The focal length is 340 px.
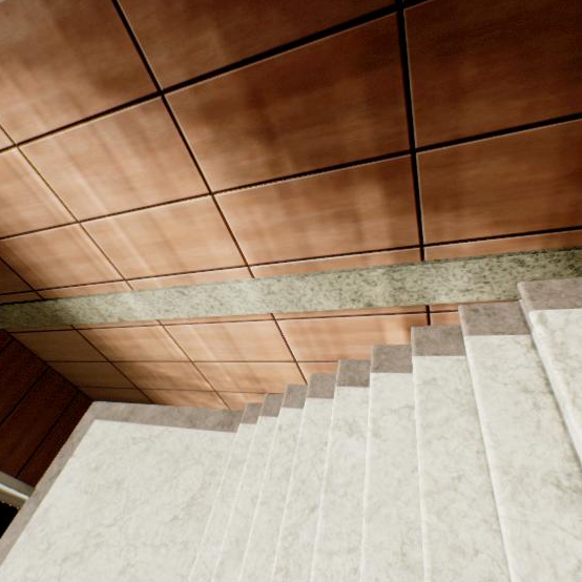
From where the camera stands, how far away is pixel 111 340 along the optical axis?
3.11 meters

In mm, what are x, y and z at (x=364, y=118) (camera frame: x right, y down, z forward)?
(297, -706, 1331)

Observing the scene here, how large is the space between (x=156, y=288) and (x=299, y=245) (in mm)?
1176

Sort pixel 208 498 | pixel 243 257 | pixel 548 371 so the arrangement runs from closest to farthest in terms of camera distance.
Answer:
pixel 548 371
pixel 243 257
pixel 208 498

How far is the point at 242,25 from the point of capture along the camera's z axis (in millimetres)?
1192

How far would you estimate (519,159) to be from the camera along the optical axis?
4.33 feet

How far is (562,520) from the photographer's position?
3.85 ft

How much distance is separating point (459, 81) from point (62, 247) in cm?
252

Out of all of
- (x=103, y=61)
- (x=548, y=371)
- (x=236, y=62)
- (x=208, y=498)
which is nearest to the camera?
(x=236, y=62)

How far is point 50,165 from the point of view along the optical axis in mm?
1838

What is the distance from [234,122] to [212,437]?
3.00m

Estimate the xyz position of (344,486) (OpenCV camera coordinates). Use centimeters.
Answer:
(30, 108, 194)

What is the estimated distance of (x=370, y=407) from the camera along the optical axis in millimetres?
2032

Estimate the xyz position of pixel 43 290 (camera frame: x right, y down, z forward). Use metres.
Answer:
(-2.04, -0.01, 2.76)

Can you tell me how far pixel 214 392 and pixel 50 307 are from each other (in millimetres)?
1639

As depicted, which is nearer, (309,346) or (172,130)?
(172,130)

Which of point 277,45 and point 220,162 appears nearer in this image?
point 277,45

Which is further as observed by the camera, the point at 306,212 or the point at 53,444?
the point at 53,444

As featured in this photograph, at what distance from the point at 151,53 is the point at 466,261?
170cm

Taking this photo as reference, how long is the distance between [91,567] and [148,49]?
149 inches

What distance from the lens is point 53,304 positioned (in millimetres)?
2822

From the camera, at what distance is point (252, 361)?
2.84 meters

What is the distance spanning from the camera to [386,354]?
88.7 inches
